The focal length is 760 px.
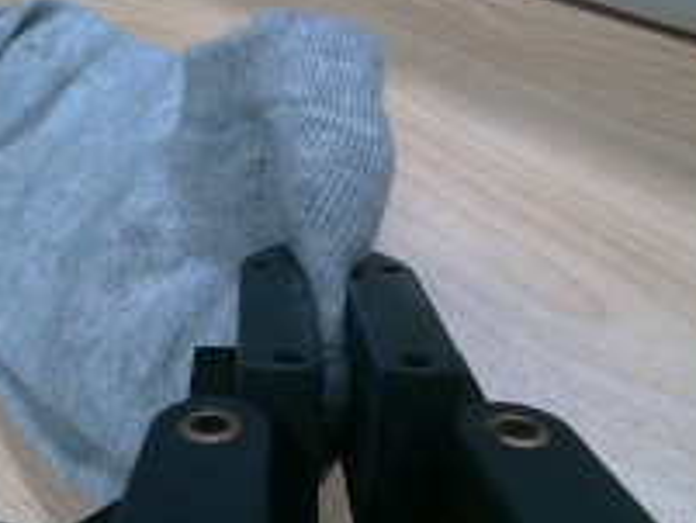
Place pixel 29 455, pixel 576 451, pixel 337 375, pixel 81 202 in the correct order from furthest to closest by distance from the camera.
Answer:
pixel 81 202 → pixel 29 455 → pixel 337 375 → pixel 576 451

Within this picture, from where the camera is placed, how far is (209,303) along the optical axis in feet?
0.353

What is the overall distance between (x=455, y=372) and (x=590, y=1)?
0.150m

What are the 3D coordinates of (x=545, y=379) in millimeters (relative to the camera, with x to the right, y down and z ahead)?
(34, 21, 136)

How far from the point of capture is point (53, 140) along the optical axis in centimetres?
17.1

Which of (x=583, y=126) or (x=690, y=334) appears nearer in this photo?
(x=690, y=334)

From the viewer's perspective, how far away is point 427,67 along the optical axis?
7.36 inches

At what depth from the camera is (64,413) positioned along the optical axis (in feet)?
0.374

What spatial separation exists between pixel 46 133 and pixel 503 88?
107 mm

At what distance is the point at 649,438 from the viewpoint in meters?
0.129

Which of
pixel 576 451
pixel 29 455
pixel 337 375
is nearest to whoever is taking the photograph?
pixel 576 451

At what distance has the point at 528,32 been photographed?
192mm

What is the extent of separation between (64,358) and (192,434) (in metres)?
0.056

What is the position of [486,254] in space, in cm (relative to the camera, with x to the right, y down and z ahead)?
(2.7, -0.1, 15.3)

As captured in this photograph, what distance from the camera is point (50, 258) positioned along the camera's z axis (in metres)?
0.143

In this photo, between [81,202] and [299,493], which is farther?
[81,202]

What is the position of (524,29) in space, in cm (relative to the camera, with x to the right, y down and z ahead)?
(4.2, -5.7, 19.2)

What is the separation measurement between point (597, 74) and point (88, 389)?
135mm

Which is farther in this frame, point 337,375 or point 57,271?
point 57,271

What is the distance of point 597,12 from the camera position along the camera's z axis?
19.4 centimetres

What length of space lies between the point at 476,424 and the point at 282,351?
0.068 feet

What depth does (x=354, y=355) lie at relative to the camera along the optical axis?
0.293 ft

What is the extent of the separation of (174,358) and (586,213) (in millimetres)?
92
